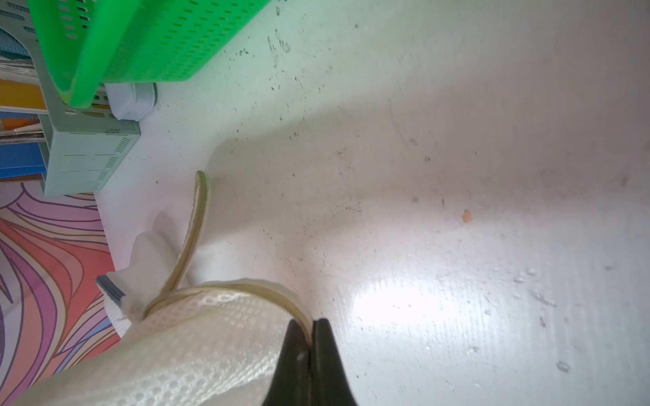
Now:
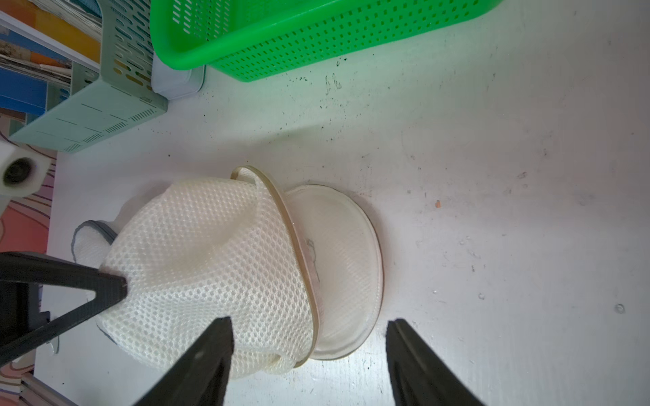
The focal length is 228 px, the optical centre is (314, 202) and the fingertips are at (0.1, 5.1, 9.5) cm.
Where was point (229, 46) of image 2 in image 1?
[99, 53]
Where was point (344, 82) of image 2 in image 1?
[291, 38]
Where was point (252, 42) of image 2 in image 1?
[117, 35]
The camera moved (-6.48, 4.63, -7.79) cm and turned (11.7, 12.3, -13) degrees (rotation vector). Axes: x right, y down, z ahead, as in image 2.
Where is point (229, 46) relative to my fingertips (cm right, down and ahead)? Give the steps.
In image 1: (99, 53)
Lens distortion: small
Without the rotation = (99, 53) rotated by (-11.7, -12.3, 13) degrees = (68, 35)
Disparity in x = 68 - 229 = -161 px
Pixels from centre = 68 - 314 = -246 px
Depth = (focal length · move right - pixels from centre · move ahead) / disparity = (228 · (-6.48) - (-246) · (-7.79)) / (-161) = (-1477.44 - 1916.34) / (-161) = -3393.78 / (-161) = 21.1 cm
Right of the camera ≈ -7.9 cm
Down from the camera ≈ -13.5 cm
Offset = (right, down, depth) - fingertips = (-7.9, -13.5, 21.1) - (0.1, 5.1, 9.5) = (-8.0, -18.6, 11.6) cm
Between the fingers? no
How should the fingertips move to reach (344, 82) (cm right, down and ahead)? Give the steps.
In image 1: (291, 38)
Lens distortion: small
Without the rotation = (291, 38) rotated by (-11.7, -12.3, 13) degrees = (276, 91)
Disparity in x = 276 - 344 = -68 px
Pixels from centre = 276 - 314 = -38 px
Depth = (focal length · move right - pixels from centre · move ahead) / disparity = (228 · (-6.48) - (-38) · (-7.79)) / (-68) = (-1477.44 - 296.02) / (-68) = -1773.46 / (-68) = 26.1 cm
Right of the camera ≈ 3.4 cm
Down from the camera ≈ -12.9 cm
Offset = (right, down, depth) - fingertips = (3.4, -12.9, 26.1) - (0.1, 5.1, 9.5) = (3.3, -18.0, 16.6) cm
Between the fingers? no
